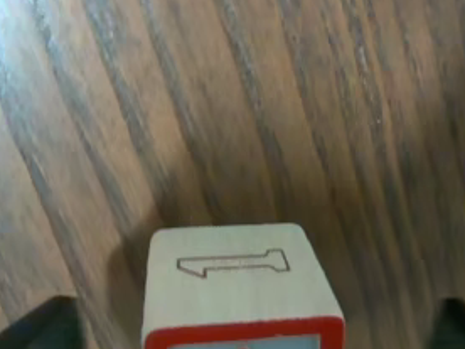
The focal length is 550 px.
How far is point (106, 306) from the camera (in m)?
0.109
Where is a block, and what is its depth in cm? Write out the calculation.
Position in the image: (241, 311)
Endpoints: (144, 329), (344, 329)
Size in pixels = 344 - 144 = 200 px
Actual size: about 2.9 cm
Depth = focal length * actual size / size in pixels = 550 * 2.9 / 200 = 8.0 cm
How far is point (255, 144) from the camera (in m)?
0.103
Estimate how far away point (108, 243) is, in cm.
10.5
